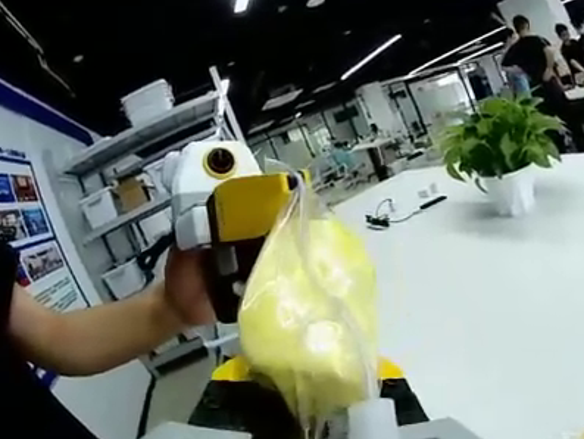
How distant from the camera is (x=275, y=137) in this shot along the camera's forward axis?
570.4cm

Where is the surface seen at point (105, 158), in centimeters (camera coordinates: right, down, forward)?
(-156.5, -49.6, 221.8)

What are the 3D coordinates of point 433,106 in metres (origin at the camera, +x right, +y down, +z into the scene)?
(2.720, -2.183, 5.289)

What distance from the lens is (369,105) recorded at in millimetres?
5617

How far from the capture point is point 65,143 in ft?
7.70

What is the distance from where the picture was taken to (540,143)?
57.3cm

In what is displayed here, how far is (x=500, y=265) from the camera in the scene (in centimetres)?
53.7

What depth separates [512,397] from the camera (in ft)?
0.88

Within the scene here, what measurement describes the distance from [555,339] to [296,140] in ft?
18.75

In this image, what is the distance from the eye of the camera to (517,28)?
2.04 m

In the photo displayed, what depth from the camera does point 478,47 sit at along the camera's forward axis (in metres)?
4.58

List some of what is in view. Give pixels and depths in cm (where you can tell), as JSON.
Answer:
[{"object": "potted plant", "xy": [508, 152], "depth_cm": 58.0}, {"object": "clear plastic bag", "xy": [311, 307]}]

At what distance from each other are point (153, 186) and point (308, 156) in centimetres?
400.9

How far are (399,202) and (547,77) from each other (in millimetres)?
2360

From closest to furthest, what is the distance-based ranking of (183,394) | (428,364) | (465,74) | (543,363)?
(543,363)
(428,364)
(183,394)
(465,74)

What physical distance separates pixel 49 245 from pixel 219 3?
2659 millimetres

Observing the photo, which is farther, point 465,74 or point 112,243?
point 465,74

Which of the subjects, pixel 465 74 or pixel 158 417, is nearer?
pixel 158 417
